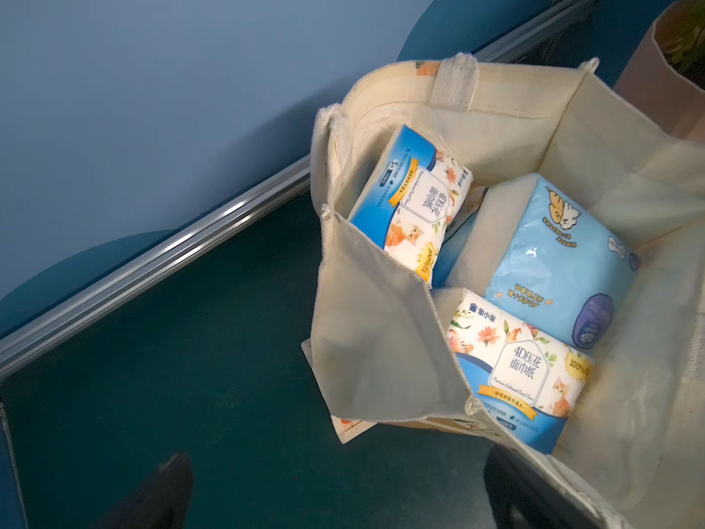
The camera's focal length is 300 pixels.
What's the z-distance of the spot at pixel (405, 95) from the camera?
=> The camera is 27.5 cm from the spot at pixel (405, 95).
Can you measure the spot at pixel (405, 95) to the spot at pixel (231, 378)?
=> It comes to 39.0 cm.
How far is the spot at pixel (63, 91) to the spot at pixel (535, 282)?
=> About 43.0 cm.
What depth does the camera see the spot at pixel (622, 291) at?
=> Somewhere near 25.9 cm.
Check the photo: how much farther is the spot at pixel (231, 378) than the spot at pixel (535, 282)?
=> 16.6 cm.
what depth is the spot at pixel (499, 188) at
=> It's roughly 26.9 cm from the lens.
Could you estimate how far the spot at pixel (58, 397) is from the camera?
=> 39.5 cm.
